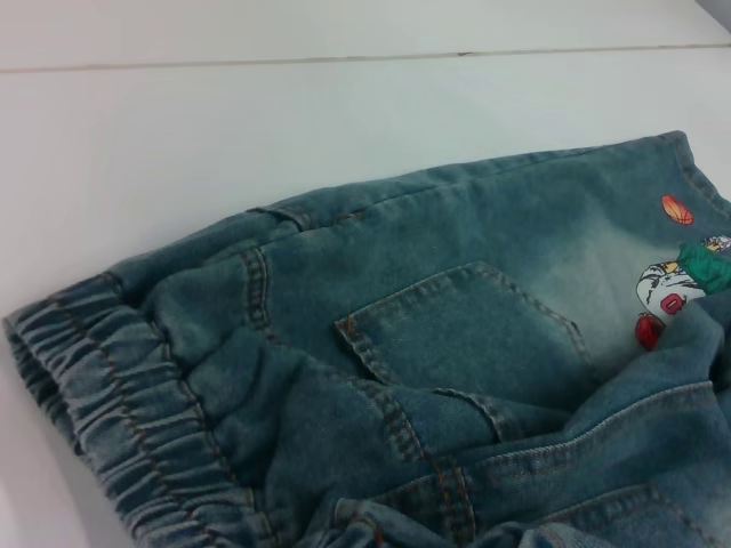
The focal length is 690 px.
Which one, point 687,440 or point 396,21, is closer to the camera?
point 687,440

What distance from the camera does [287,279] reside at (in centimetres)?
29.8

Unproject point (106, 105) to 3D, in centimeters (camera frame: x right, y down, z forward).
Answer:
(-12.6, -8.6, 35.1)

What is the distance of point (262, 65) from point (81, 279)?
0.198 m

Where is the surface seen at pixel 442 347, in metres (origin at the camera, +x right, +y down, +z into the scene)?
(0.041, 0.034, 0.335)

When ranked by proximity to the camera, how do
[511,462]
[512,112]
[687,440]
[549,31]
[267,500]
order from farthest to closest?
[549,31], [512,112], [687,440], [511,462], [267,500]

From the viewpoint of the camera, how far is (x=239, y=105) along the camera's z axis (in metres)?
0.392

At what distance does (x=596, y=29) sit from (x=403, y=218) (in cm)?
43.0

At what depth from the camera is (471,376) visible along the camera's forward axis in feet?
1.091

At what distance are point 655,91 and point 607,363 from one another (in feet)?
1.168

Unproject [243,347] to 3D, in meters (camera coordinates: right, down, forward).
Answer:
(-0.042, 0.026, 0.257)

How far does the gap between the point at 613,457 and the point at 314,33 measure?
0.326m

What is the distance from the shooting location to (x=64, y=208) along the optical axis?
11.91 inches

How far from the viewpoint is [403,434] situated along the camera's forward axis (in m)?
0.250

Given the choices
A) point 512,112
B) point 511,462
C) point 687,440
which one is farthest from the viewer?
point 512,112

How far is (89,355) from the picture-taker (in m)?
0.238

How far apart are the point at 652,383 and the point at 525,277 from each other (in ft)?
0.341

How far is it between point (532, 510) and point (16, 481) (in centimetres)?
19.0

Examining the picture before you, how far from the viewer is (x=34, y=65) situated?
350mm

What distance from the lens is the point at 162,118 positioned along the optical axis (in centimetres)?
36.1

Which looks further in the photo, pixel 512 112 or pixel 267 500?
pixel 512 112

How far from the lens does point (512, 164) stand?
453 mm
